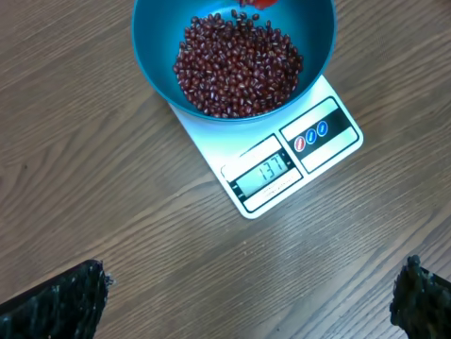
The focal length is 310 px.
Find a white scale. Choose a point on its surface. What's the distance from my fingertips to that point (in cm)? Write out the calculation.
Where the fingertips would meet: at (253, 278), depth ≈ 9.5 cm
White scale: at (268, 154), depth ≈ 31.6 cm
Forward = object depth − fingertip depth = 31.6 − 9.5 = 22.1 cm
Right of the fingertips ≈ 1.3 cm
Down from the fingertips ≈ -5.0 cm
Distance = √(forward² + right² + down²) = √(22.1² + 1.3² + (-5.0)²) = 22.7 cm
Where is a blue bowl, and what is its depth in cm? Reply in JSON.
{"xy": [304, 17], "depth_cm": 29.2}
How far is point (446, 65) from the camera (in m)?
0.35
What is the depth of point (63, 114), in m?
0.34
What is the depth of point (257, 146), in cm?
31.5
